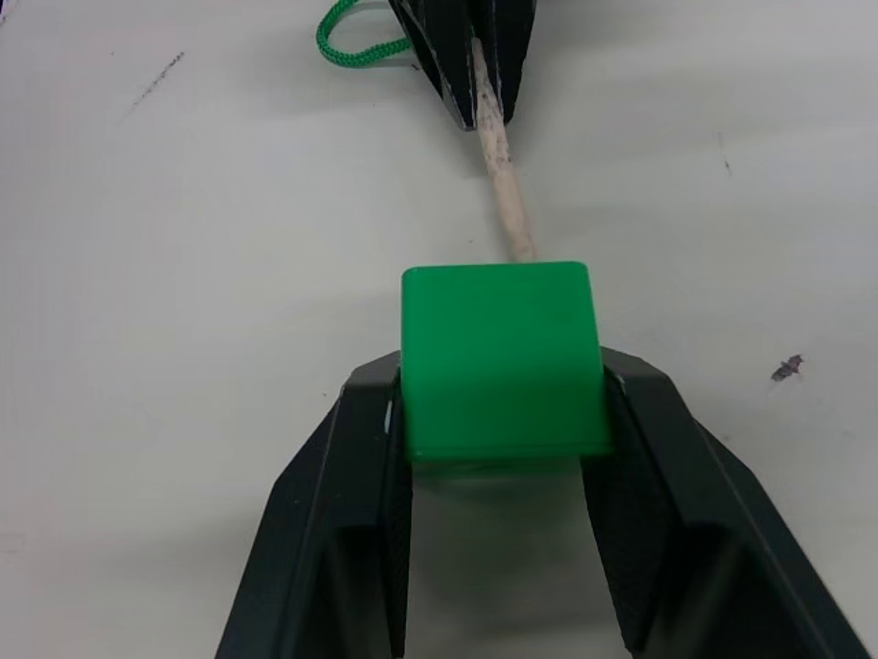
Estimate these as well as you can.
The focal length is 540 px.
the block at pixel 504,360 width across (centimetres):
2.8
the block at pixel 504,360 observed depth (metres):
0.075
